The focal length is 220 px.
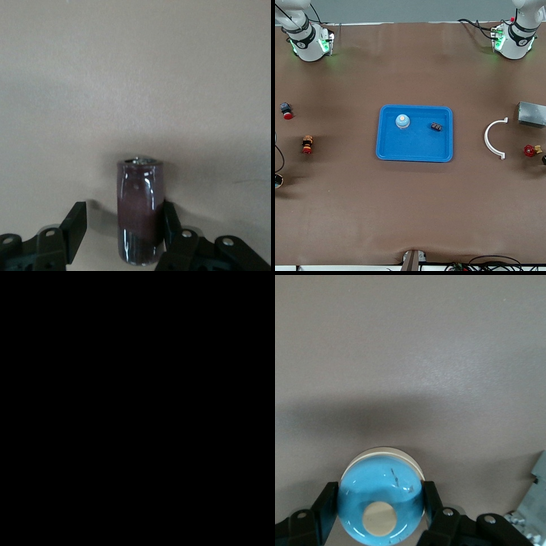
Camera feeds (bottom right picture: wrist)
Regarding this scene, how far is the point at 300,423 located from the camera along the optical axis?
0.525 feet

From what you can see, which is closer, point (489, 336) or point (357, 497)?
point (357, 497)

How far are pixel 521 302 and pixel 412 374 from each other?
9.3 centimetres

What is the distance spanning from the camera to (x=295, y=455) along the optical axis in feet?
0.529

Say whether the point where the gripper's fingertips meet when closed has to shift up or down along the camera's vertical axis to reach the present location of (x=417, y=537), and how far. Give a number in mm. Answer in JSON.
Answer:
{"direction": "down", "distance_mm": 38}

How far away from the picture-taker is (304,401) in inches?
6.28

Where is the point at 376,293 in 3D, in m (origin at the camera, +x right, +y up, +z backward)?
(-0.025, 0.085, -0.157)

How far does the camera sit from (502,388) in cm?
16.4

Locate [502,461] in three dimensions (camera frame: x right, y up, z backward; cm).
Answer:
(6.8, -3.8, -16.7)

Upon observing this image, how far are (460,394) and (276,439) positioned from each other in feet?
0.470

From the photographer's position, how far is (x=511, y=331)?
0.532ft

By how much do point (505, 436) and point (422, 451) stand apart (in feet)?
0.206

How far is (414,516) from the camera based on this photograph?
131mm

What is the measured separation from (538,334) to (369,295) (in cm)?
12.6

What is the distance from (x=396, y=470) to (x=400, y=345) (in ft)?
0.288

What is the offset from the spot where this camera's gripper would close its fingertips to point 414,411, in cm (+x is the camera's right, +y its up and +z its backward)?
(2.5, 6.0, 0.0)

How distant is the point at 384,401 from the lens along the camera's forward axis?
0.162 metres

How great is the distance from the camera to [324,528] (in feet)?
0.393

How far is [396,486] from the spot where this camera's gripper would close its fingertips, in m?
0.040

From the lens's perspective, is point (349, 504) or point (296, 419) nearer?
point (349, 504)

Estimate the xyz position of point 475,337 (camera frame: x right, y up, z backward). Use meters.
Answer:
(0.047, 0.053, -0.161)

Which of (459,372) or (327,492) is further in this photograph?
(459,372)

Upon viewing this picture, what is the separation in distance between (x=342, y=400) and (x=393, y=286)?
9.1 centimetres

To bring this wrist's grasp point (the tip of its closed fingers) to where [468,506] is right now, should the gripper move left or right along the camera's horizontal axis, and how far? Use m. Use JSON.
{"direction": "right", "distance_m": 0.066}

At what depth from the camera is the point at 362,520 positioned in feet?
0.401
